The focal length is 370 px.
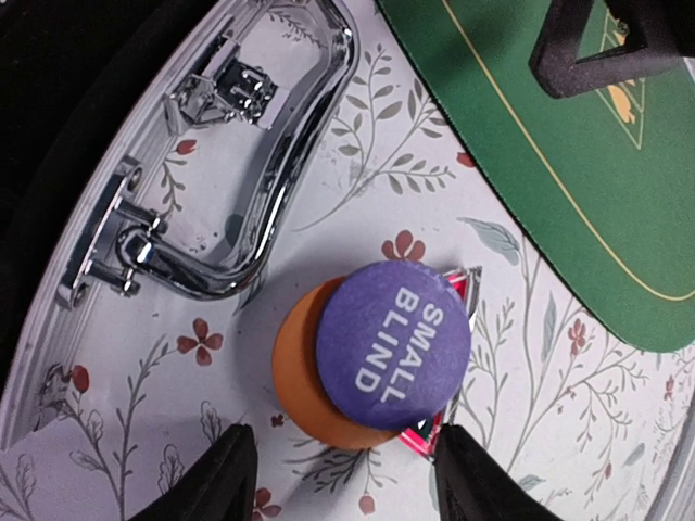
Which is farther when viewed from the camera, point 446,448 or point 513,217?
point 513,217

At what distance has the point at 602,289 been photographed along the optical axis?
0.150m

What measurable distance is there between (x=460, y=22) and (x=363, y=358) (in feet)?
0.502

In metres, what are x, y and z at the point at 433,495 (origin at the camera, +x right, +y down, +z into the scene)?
(0.032, 0.086, 0.111)

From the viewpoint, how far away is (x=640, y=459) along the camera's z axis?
156 mm

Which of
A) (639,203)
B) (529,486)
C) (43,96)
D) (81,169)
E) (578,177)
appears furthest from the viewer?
(639,203)

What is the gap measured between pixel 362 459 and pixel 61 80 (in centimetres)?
15.4

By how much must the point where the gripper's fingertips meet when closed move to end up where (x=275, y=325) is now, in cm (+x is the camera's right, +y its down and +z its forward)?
(-2.0, -3.2, 1.0)

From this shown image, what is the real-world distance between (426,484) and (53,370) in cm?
12.0

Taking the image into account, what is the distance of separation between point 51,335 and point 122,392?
33 mm

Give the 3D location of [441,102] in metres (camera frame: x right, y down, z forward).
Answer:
(0.037, -0.059, 0.130)

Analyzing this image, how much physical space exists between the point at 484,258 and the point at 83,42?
0.161 m

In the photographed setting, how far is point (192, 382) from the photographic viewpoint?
9.4 centimetres

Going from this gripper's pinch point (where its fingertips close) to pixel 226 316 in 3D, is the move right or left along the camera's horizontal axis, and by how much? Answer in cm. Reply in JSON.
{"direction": "left", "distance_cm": 3.3}

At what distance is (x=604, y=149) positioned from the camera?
167mm

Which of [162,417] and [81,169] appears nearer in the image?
[81,169]

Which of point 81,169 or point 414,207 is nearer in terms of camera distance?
point 81,169

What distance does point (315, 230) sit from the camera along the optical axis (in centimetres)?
11.1

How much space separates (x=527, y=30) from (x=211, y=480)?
234mm

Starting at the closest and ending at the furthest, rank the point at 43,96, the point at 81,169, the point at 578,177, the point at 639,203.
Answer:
the point at 81,169 → the point at 43,96 → the point at 578,177 → the point at 639,203

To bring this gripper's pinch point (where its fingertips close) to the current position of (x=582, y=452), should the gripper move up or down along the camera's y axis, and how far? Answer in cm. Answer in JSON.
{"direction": "down", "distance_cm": 4.4}

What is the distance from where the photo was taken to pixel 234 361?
98mm

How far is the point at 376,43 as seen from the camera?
0.129m

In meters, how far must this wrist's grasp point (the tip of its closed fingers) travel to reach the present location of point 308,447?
0.015

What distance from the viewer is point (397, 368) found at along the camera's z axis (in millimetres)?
94

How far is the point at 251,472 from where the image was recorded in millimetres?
92

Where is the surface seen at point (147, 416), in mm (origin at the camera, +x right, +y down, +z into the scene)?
(-56, 45, 88)
